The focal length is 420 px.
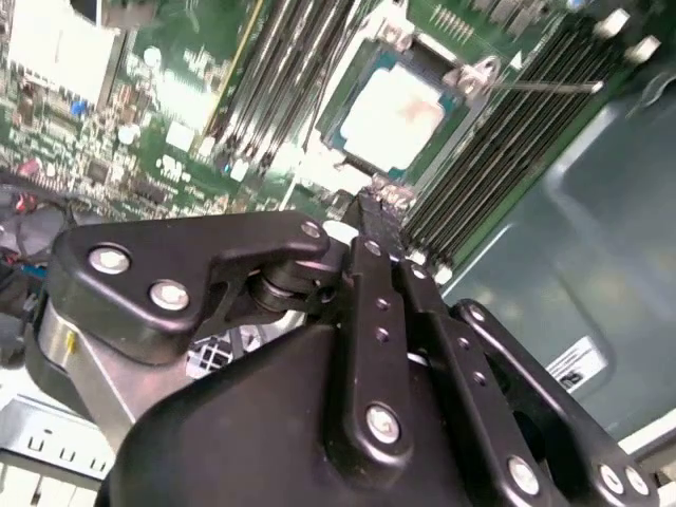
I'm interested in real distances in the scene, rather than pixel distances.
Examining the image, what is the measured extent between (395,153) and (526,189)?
0.081 m

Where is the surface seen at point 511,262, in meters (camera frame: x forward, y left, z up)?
(0.229, -0.096, -0.006)

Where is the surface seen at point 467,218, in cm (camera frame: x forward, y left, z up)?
(24.9, -7.8, 2.0)

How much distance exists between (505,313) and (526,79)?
11.9 centimetres

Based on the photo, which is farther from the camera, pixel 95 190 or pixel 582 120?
pixel 95 190

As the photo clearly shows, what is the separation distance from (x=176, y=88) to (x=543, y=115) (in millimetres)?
193

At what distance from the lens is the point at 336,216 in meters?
0.256

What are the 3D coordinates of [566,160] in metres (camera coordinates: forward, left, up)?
(0.228, -0.126, 0.050)

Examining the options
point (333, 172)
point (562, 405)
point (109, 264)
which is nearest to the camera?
point (109, 264)

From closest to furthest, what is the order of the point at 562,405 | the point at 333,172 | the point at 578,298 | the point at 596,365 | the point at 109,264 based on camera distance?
1. the point at 109,264
2. the point at 562,405
3. the point at 596,365
4. the point at 578,298
5. the point at 333,172

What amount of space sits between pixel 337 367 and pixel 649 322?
131 millimetres

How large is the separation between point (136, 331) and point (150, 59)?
0.633 ft

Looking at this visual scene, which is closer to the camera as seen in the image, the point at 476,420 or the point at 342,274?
the point at 476,420

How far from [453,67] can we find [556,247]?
0.336 ft

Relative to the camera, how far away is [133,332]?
0.211ft

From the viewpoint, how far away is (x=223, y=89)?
0.615 feet

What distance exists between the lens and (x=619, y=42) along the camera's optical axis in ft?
0.620

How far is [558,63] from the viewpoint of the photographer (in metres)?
0.204

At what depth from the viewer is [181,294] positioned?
7.1 cm

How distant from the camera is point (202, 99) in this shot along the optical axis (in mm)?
221

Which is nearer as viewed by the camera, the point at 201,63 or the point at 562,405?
the point at 562,405

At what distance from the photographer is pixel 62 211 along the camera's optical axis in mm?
256

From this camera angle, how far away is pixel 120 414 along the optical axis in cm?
6.1
